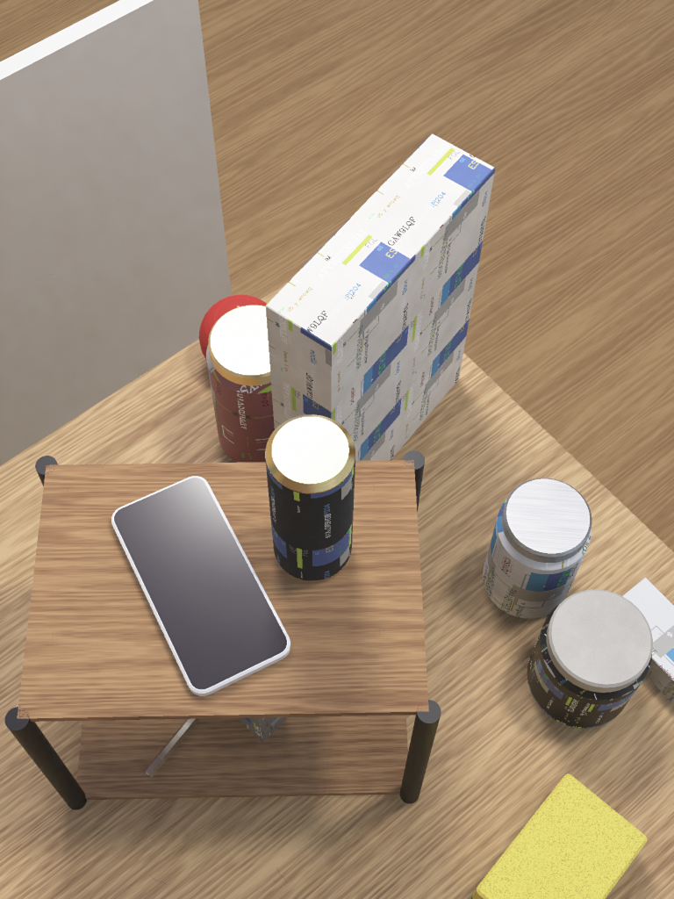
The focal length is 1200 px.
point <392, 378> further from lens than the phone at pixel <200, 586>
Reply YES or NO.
YES

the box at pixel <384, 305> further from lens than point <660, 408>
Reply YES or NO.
NO

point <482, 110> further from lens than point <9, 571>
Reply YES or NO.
YES

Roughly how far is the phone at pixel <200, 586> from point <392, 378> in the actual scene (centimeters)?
26.0 centimetres

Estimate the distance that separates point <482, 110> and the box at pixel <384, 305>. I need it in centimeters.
160.4 centimetres

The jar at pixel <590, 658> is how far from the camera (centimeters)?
89.7 centimetres

